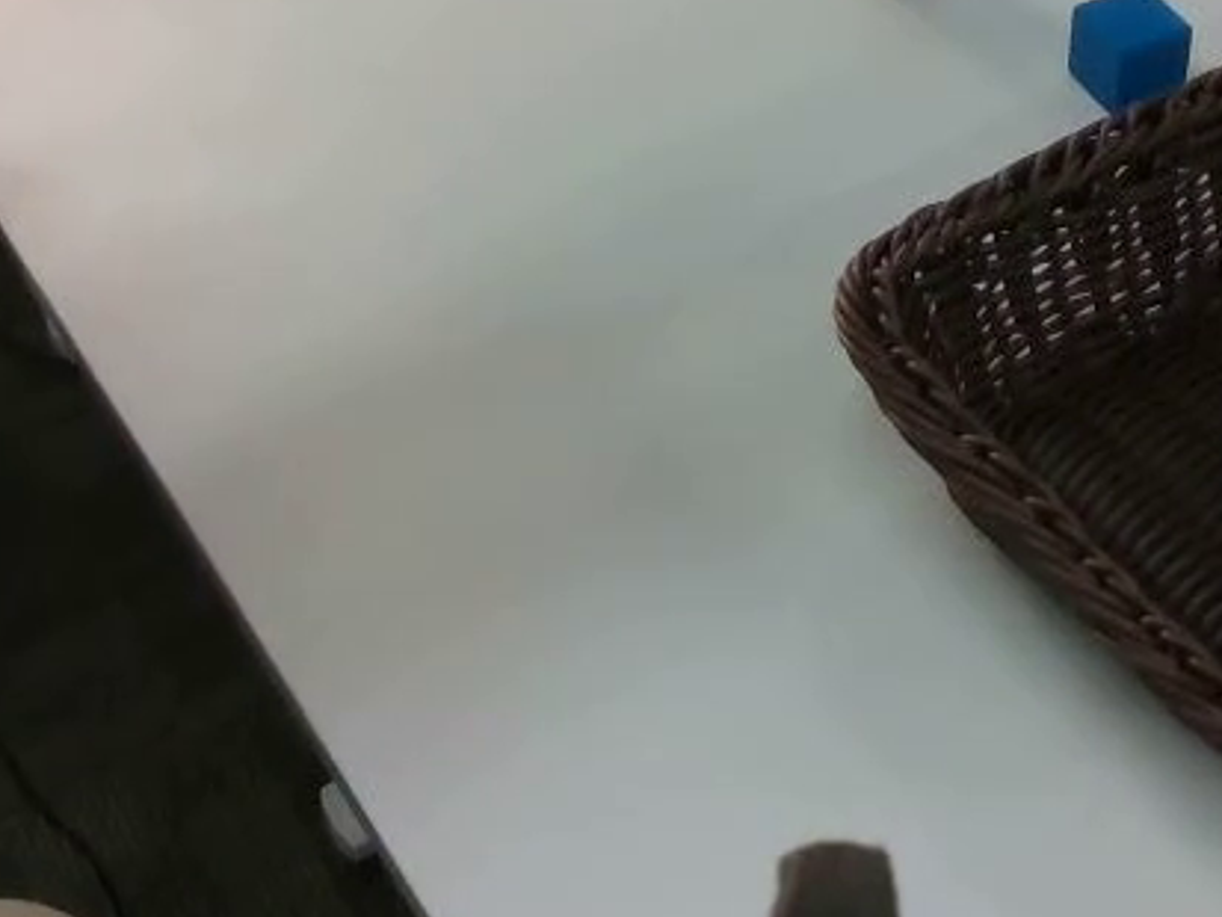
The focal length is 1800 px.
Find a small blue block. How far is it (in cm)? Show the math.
Position in the image: (1128, 51)
Edges: (1069, 67), (1189, 25)
Span in pixels = sqrt((1189 - 1069)**2 + (67 - 25)**2) = 127 px
Actual span ~ 4.3 cm
Distance = focal length * actual span / span in pixels = 1800 * 4.3 / 127 = 60.9 cm
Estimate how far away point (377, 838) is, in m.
0.441
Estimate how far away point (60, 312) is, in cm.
56.9
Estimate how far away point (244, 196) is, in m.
0.605
